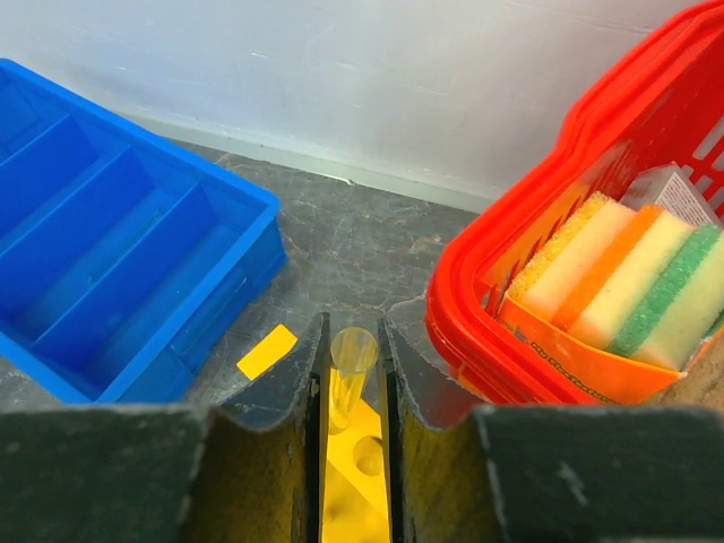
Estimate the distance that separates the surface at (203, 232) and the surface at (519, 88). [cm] 31.0 cm.
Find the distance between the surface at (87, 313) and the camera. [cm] 33.9 cm.
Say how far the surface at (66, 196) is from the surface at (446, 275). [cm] 45.5 cm.
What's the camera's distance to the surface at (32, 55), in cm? 50.7 cm.
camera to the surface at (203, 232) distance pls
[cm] 42.0 cm.
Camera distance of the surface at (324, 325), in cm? 13.5 cm.
